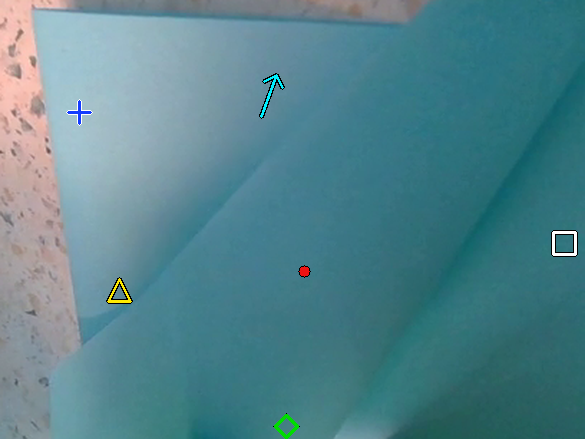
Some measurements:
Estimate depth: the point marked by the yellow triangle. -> 0.101 m or so.
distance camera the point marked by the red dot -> It's 0.079 m away.
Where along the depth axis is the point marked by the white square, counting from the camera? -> It's about 0.065 m away.
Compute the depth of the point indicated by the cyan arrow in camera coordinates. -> The camera is 0.076 m from the point indicated by the cyan arrow.
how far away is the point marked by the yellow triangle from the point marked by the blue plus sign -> Straight line: 0.031 m.
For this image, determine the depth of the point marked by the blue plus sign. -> Somewhere near 0.095 m.
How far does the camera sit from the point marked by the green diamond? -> Depth: 0.089 m.
